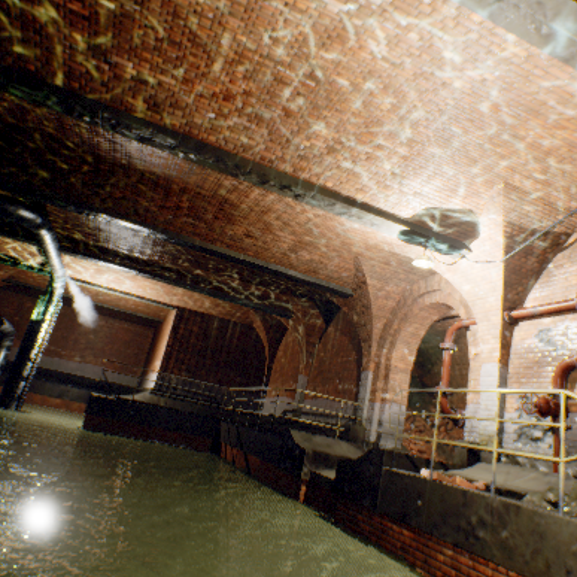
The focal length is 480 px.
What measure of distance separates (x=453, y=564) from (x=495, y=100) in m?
6.02

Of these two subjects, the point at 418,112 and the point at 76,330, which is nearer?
the point at 418,112

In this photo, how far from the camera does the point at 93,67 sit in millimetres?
6864

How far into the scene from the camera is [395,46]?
542 centimetres

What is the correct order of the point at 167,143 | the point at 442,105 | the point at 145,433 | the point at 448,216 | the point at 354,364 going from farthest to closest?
the point at 145,433 → the point at 354,364 → the point at 448,216 → the point at 167,143 → the point at 442,105

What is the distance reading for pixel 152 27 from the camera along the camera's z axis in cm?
607

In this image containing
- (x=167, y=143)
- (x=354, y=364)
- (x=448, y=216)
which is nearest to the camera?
(x=167, y=143)

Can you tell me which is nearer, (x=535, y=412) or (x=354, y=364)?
(x=535, y=412)

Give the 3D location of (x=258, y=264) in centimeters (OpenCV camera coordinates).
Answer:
(-80, -70, 1328)

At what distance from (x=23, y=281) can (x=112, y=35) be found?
2154 centimetres

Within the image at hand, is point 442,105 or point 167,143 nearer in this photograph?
point 442,105

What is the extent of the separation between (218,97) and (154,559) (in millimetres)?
16157

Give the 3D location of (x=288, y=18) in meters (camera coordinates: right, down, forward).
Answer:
(0.01, -3.20, 5.43)

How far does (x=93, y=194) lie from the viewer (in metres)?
11.6

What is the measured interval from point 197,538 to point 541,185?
54.6ft

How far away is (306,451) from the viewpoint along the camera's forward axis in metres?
11.3

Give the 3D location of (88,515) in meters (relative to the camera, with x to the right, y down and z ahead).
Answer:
(-6.96, 7.87, 17.56)

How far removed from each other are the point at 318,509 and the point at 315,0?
9.66 metres

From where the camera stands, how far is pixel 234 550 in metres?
14.1

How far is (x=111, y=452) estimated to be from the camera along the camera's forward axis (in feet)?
59.5

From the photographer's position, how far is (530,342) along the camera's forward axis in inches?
353

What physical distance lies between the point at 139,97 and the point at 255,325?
16.4 meters

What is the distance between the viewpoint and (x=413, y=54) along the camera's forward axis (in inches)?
215
